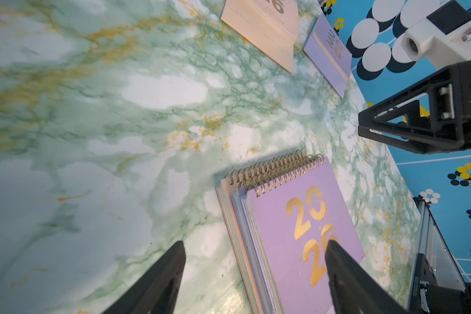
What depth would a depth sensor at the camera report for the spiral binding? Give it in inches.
About 8.4 in.

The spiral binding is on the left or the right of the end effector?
Pretty sure it's right.

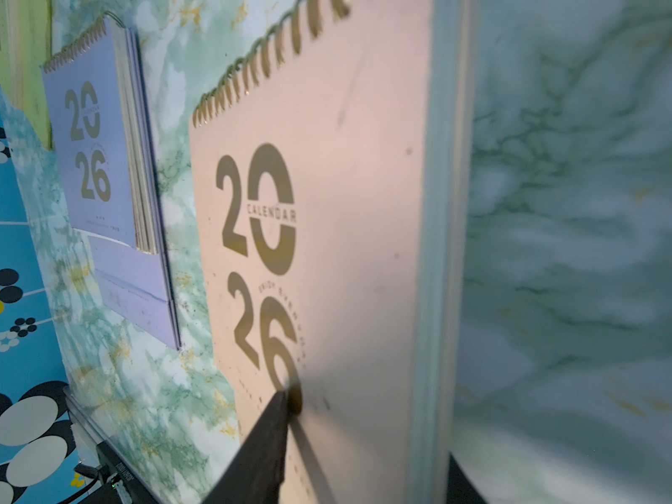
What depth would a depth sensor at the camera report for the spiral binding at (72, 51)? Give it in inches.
About 8.3 in.

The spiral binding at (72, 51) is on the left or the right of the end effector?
Pretty sure it's left.

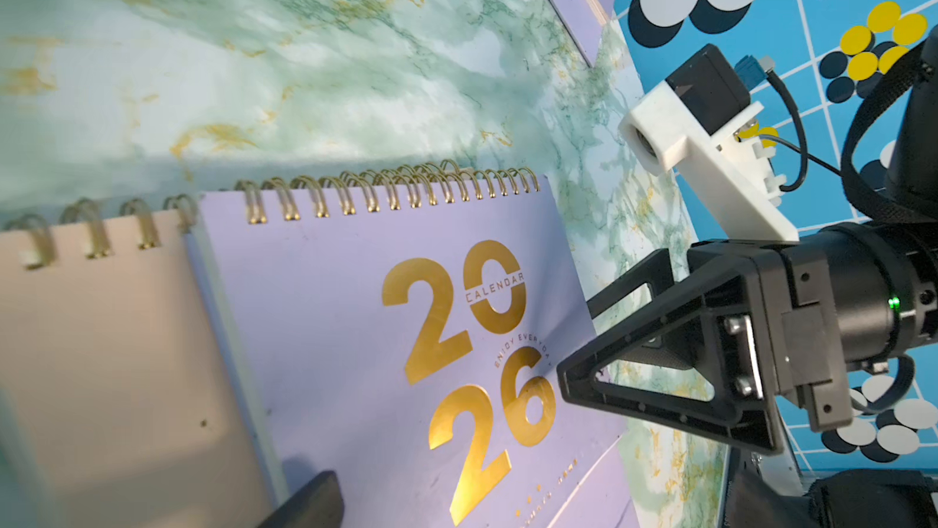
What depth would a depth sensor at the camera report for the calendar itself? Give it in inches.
About 5.1 in.

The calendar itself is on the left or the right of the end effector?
Pretty sure it's left.

